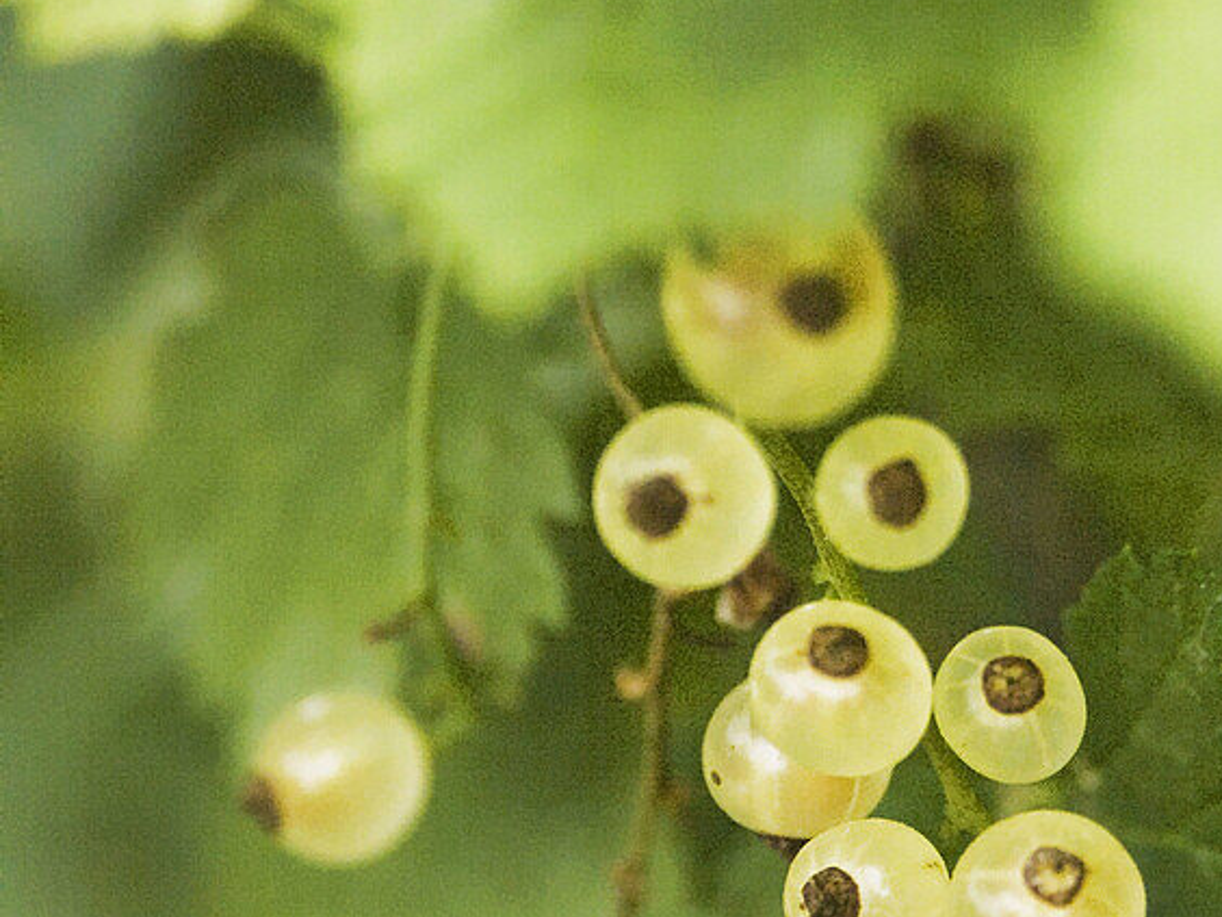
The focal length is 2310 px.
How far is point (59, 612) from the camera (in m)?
0.12
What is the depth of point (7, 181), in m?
0.12
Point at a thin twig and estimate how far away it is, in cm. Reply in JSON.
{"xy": [655, 755], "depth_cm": 10.8}
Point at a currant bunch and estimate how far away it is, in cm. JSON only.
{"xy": [965, 716], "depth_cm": 9.6}
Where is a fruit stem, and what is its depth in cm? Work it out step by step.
Position in the image: (425, 521)
Edges: (430, 269), (438, 746)
Span in the image = √((438 − 430)² + (746 − 269)²) = 477 px
Real span ≈ 2.3 cm
Distance = focal length × real span ÷ span in the image = 2310 × 2.3 ÷ 477 = 11.1 cm
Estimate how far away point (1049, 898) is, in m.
0.09
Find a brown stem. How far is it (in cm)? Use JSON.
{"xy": [648, 772], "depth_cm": 10.9}
